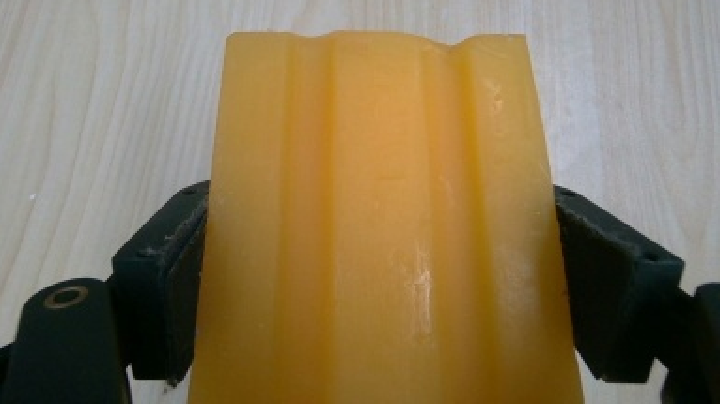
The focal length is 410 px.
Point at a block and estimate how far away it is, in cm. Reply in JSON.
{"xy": [380, 186], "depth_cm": 7.8}
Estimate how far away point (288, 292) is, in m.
0.07
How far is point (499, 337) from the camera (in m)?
0.07
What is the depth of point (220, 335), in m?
0.07
